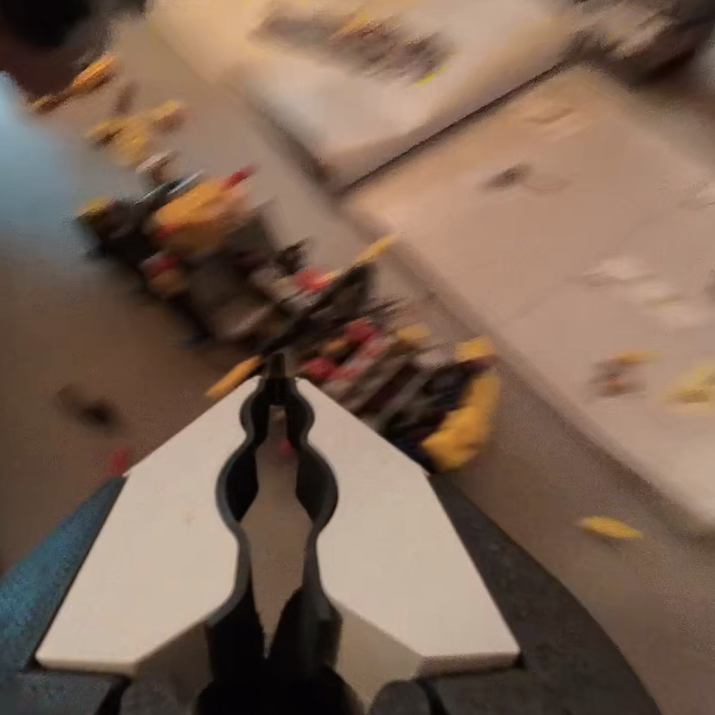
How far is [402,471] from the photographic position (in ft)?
0.320

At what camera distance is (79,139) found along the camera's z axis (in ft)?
1.116

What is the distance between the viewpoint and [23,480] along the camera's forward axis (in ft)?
0.714

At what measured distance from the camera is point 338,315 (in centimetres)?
24.3

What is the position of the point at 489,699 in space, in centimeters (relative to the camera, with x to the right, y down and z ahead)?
(1.6, 4.2, 5.7)

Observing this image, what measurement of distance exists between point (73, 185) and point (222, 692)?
0.317 m

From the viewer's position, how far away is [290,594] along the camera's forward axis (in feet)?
0.672

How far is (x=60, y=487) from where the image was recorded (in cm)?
21.8

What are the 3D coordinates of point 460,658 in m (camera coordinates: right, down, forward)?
(0.013, 0.040, 0.061)

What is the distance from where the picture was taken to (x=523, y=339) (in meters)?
0.281

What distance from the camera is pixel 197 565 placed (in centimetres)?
6.9

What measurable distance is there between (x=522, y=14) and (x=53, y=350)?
363 millimetres

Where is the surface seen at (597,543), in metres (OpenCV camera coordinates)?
(0.106, 0.087, 0.230)

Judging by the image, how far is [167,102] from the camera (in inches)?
14.29
